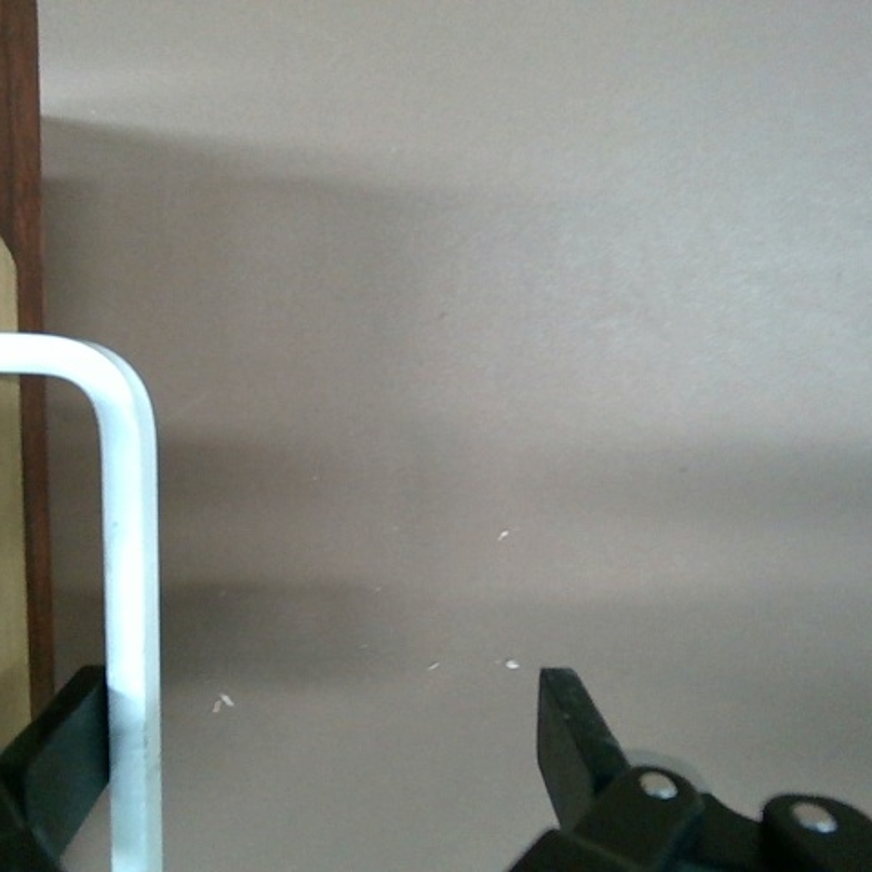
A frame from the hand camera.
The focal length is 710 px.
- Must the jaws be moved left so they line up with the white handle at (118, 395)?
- yep
